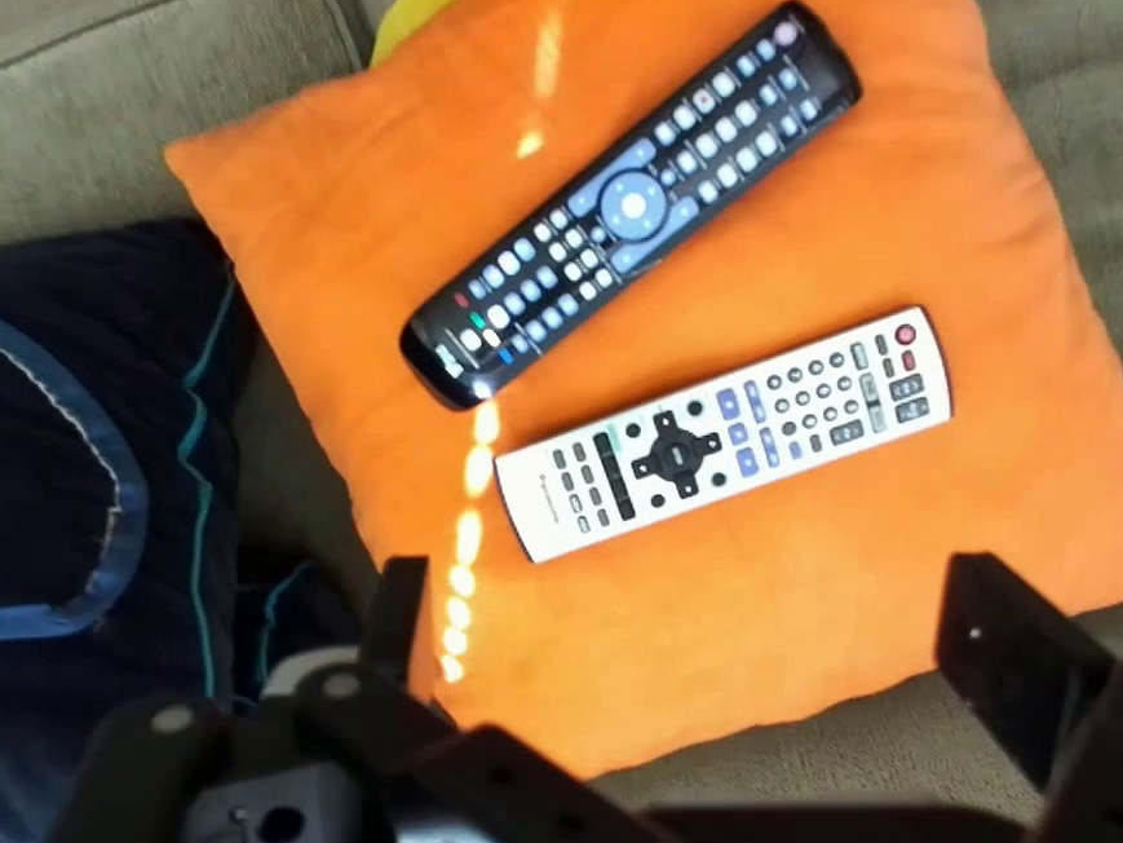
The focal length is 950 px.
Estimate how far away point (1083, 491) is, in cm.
42.1
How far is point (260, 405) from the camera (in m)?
0.643
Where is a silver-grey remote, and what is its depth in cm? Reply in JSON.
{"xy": [723, 433], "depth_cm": 40.0}
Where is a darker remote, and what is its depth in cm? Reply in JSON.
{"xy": [633, 202], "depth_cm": 37.8}
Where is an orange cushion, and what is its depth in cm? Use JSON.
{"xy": [777, 627], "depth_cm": 42.7}
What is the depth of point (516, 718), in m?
0.482
